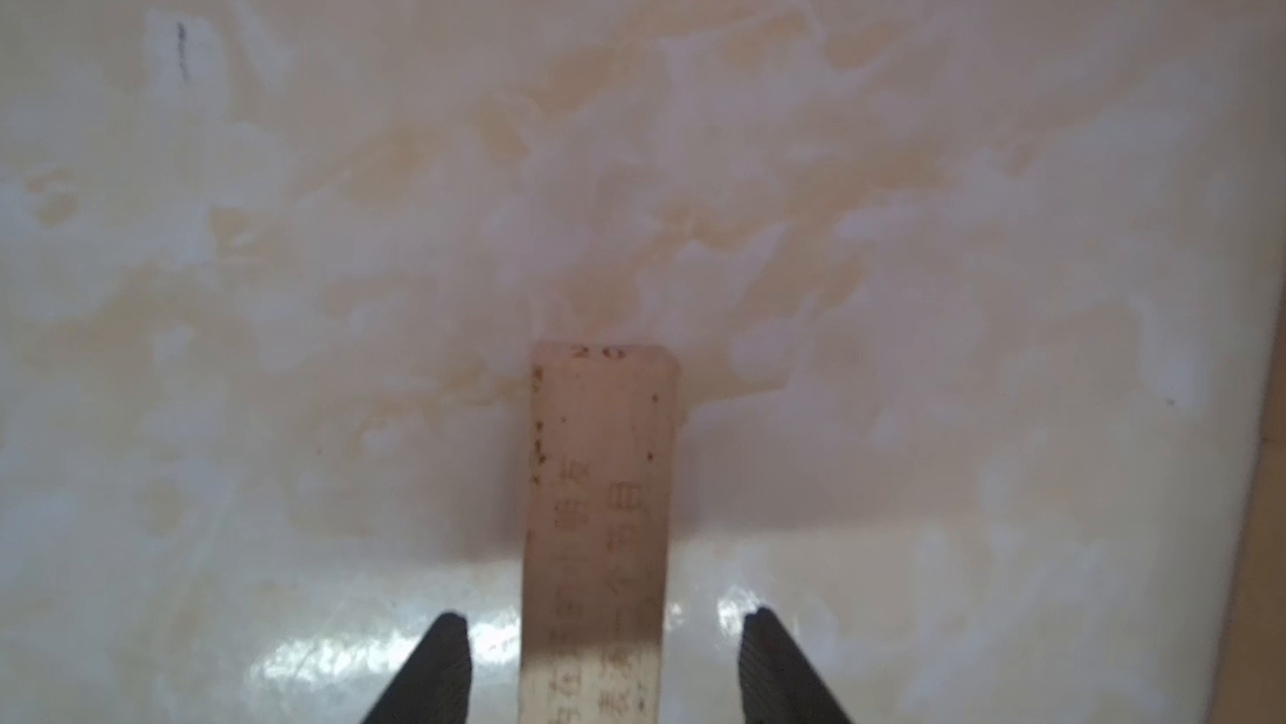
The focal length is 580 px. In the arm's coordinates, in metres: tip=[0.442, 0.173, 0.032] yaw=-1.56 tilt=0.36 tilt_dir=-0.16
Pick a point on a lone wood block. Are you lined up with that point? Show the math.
Lone wood block: pixel (594, 476)
Where the gripper would land: (597, 628)
Gap right in the picture ≈ -0.002 m
Gap up in the picture ≈ 0.026 m
Picture right, in the arm's axes = (cos(yaw), sin(yaw)) = (cos(-1.56), sin(-1.56)) = (0.011, -1.000)
Picture up, in the arm's axes = (-sin(yaw), cos(yaw)) = (1.000, 0.011)
Move = gap right * picture right + gap up * picture up = -0.002 * (0.011, -1.000) + 0.026 * (1.000, 0.011) = (0.026, 0.002) m
New position = tip + move = (0.442, 0.173) + (0.026, 0.002) = (0.468, 0.175) m
Distance to move = sqrt(0.026^2 + 0.002^2) = 0.026 m
Lined up (within 0.02 m)? 0.026 >= 0.02, so no
